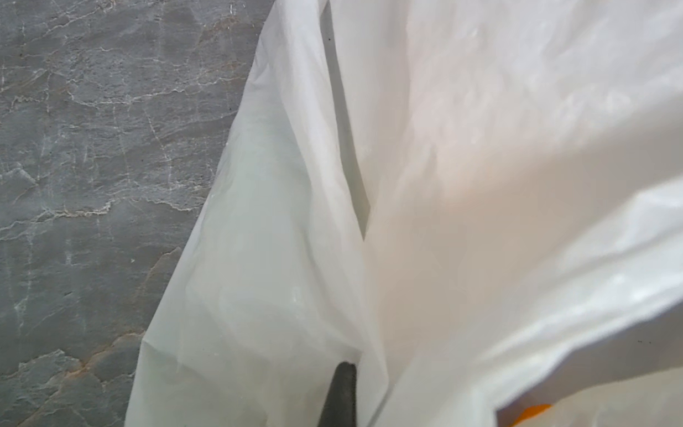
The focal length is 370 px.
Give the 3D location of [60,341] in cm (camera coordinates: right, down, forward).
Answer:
(-12.4, 5.2, 17.6)

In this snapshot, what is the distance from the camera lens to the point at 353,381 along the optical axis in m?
0.088

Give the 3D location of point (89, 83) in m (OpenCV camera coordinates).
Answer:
(-0.137, -0.067, 0.204)

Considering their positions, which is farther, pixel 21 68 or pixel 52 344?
pixel 21 68

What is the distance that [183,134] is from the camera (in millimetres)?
195

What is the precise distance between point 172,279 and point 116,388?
0.155ft

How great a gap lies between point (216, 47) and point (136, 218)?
0.313ft

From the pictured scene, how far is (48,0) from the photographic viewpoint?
0.217 meters

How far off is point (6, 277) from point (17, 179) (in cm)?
4.6

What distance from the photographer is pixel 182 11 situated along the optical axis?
0.212m

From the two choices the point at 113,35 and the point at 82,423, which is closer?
the point at 82,423

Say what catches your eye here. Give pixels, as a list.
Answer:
- film (519, 92)

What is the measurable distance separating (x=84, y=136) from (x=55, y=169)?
0.020m

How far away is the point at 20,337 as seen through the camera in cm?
17.8

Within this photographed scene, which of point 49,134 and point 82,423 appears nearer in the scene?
point 82,423

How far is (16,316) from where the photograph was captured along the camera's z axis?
0.589ft

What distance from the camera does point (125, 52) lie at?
0.207 m

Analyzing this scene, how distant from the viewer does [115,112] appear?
0.200 meters
